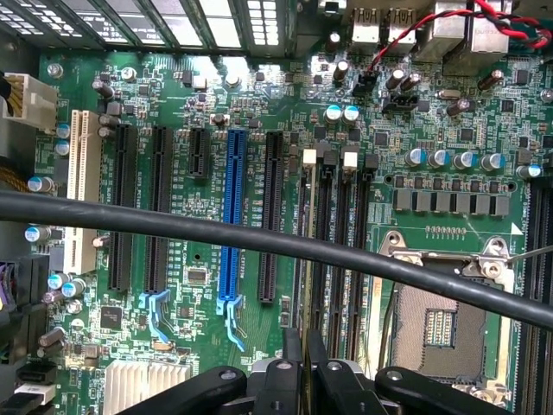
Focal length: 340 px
In camera coordinates, the empty processor socket at (441, 324) has a depth of 185 mm.
The camera's distance to the surface at (155, 243) comes out to 186 mm.
In the real scene, the surface at (153, 38) and the empty processor socket at (441, 324) are separated by 218 mm, point to point.
